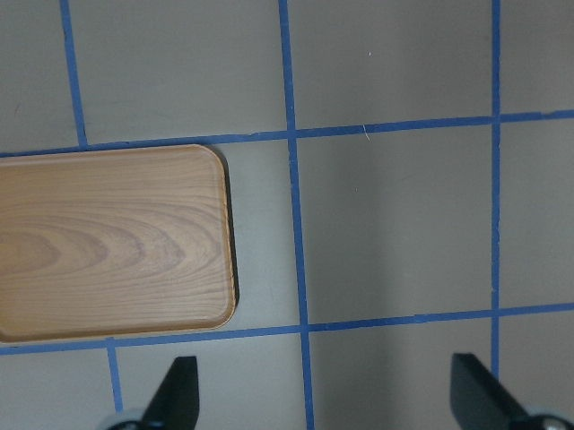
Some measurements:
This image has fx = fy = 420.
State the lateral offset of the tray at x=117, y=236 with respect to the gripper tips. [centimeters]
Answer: left 22.3 cm
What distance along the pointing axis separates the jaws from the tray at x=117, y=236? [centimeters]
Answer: 34.1 cm
